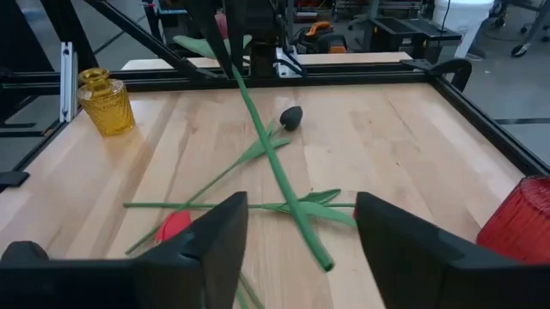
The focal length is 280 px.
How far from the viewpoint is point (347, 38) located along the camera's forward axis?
3185mm

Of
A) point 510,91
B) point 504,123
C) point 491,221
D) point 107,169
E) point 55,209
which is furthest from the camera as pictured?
point 510,91

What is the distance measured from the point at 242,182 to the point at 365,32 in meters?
2.40

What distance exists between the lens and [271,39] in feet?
1.75

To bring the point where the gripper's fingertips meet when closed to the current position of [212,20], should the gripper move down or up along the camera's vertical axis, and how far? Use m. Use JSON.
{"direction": "up", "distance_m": 0.116}

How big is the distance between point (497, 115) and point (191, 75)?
238.2 centimetres

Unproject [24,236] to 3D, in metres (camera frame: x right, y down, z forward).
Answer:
(-0.293, 0.094, 0.321)

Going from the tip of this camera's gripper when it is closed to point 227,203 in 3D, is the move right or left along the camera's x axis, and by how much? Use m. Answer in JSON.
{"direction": "left", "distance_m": 0.027}

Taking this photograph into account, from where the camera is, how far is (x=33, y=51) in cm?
243.5

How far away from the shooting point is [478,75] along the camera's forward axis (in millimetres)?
2625

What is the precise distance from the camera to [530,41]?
2.99 meters

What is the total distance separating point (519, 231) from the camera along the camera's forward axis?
0.26 meters

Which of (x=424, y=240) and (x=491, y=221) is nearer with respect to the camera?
(x=424, y=240)

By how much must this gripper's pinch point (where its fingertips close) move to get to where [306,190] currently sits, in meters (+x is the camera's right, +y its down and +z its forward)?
(0.029, 0.028, 0.260)

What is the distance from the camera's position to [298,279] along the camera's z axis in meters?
0.28

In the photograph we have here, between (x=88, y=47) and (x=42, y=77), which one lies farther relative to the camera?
(x=42, y=77)

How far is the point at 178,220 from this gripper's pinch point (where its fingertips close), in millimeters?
231

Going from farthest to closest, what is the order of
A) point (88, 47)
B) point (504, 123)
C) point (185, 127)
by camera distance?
1. point (504, 123)
2. point (88, 47)
3. point (185, 127)

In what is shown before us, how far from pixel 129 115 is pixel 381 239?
0.50 m

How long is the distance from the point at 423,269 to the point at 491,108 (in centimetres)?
269.5

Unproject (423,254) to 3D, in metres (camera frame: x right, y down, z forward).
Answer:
(0.035, 0.023, 0.065)

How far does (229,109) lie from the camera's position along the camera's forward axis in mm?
533

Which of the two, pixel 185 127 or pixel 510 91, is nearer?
pixel 185 127

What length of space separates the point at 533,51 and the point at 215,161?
13.485ft

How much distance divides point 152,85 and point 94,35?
3.83m

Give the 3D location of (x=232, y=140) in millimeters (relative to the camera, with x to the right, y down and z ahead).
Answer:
(-72, -25, 457)

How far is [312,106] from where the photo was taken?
21.25 inches
